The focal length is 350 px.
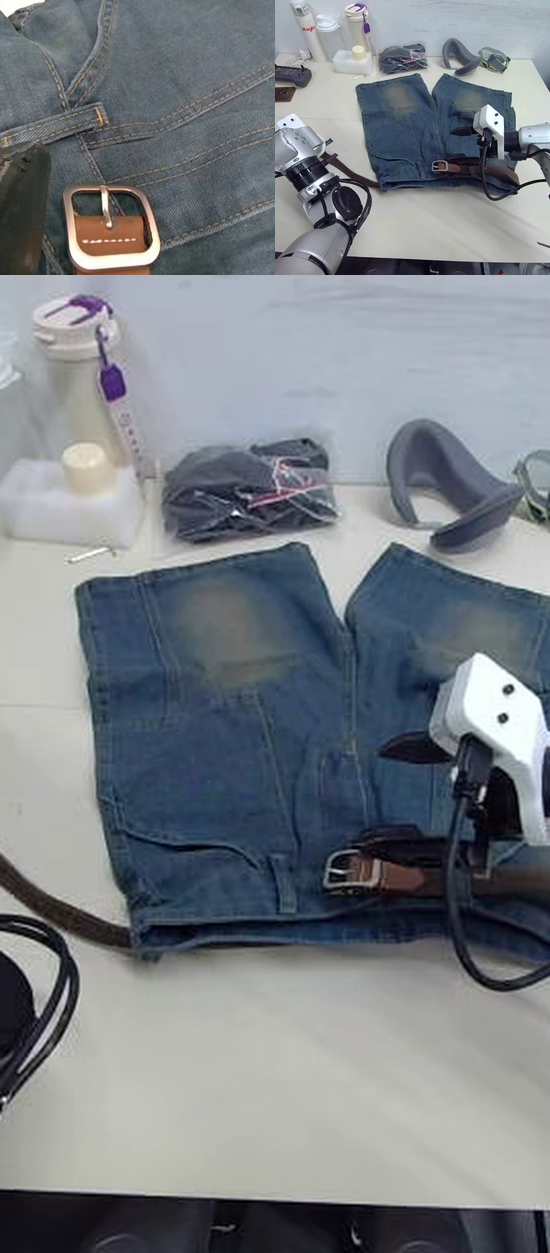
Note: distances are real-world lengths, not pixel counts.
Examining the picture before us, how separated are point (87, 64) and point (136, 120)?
0.129 feet

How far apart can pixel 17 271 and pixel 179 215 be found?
9.0cm

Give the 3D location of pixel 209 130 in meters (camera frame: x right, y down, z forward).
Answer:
(0.035, -0.003, 0.172)

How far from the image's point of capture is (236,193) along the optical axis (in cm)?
15.6

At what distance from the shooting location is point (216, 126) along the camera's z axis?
174 millimetres

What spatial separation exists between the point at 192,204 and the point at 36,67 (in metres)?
0.10

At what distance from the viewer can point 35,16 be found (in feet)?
0.65

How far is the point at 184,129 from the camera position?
6.78 inches

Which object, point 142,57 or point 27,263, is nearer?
point 27,263

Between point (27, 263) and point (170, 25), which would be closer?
point (27, 263)

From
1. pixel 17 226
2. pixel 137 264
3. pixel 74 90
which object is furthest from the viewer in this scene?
pixel 74 90

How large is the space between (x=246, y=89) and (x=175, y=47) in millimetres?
45

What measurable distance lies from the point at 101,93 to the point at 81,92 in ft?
0.03

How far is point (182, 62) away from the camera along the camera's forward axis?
0.19 m

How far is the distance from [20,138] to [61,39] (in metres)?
0.07

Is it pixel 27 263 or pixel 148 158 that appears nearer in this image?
pixel 27 263

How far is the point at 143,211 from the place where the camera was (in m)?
0.14

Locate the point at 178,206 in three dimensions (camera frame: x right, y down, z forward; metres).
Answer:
(0.018, 0.030, 0.155)

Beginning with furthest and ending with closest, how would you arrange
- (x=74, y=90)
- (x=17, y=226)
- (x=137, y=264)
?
(x=74, y=90), (x=137, y=264), (x=17, y=226)

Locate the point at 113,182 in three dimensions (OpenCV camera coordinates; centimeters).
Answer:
(-1.0, 1.9, 15.5)

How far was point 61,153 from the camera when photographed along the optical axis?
0.497 feet

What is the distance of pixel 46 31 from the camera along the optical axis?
0.19m

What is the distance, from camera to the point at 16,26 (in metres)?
0.19
